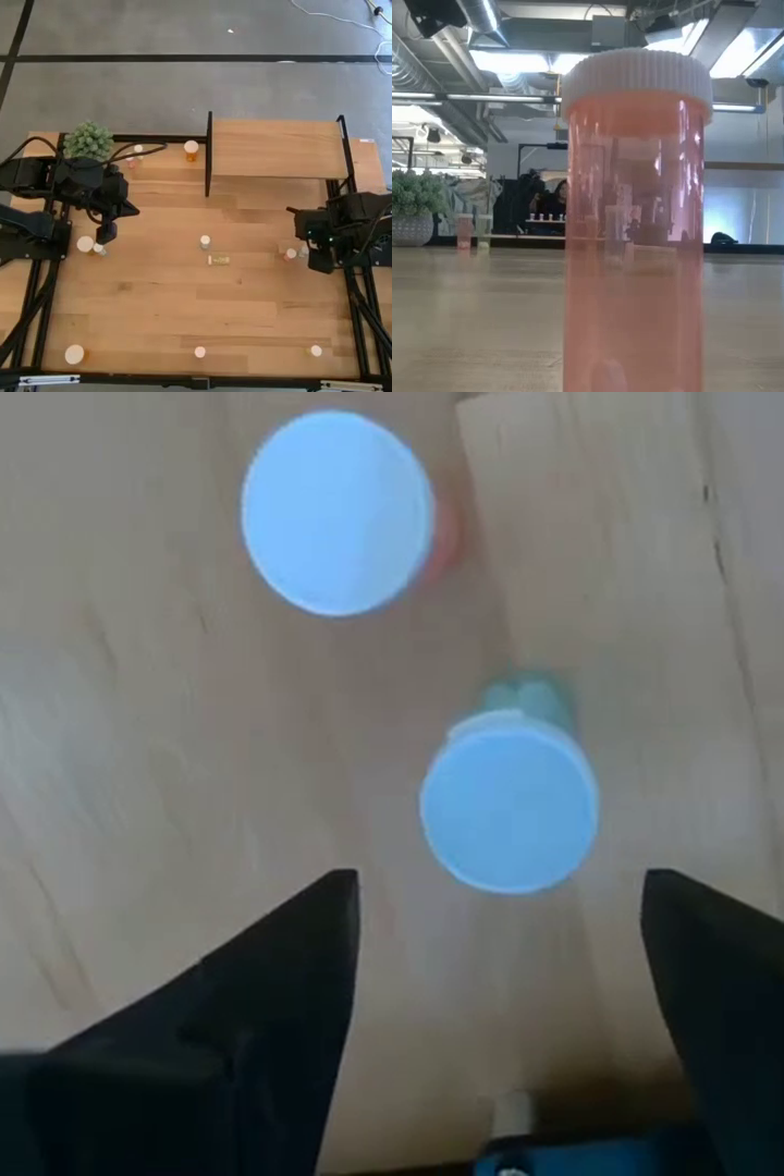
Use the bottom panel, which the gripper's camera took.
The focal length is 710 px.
The green medicine bottle at pixel [506, 802] sits 101 mm from the camera.
The left/right gap between the gripper fingers and the pink-red bottle at pixel [334, 513] measures 25 mm left.
The planar move that aligns the end effector with the green medicine bottle at pixel [506, 802] is 1 mm left and 18 mm up.
Seen from the camera, the pink-red bottle at pixel [334, 513] lies at a depth of 93 mm.
